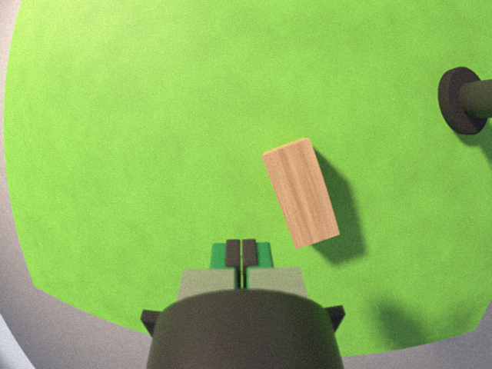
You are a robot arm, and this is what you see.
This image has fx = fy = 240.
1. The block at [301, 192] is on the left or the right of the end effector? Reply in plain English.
Right.
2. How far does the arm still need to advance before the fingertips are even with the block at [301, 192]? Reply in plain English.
It's 91 mm.
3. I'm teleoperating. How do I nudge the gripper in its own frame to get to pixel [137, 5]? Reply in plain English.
Should be 142 mm left, 204 mm up and 242 mm forward.
